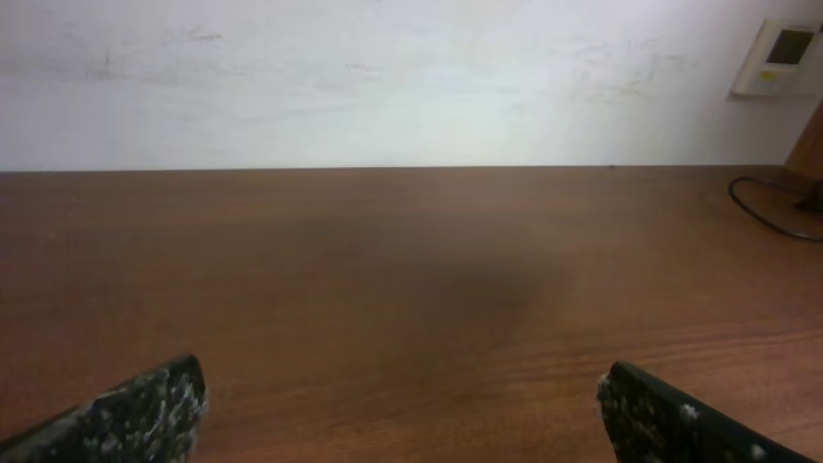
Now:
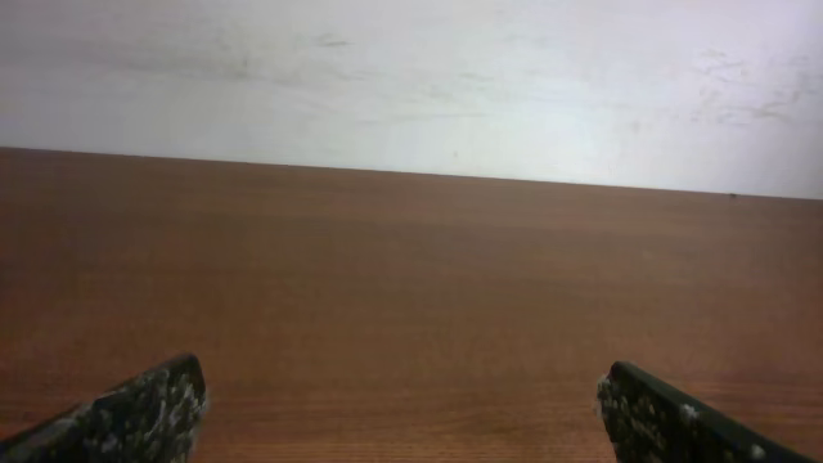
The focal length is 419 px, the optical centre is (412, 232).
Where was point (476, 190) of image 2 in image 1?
[373, 181]
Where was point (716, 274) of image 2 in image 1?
[594, 239]
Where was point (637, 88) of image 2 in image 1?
[516, 72]
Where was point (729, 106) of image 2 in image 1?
[599, 85]
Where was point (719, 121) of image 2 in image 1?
[592, 100]
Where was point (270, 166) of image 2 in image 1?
[151, 172]
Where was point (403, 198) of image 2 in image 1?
[297, 195]
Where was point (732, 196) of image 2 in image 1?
[611, 168]
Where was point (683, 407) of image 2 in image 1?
on the gripper
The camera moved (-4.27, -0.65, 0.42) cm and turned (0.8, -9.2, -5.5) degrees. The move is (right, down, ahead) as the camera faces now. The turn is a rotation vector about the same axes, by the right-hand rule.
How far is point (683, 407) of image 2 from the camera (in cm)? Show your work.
Same point in image 1: it moves with the camera, so can't triangulate
Depth ≈ 7.2 cm
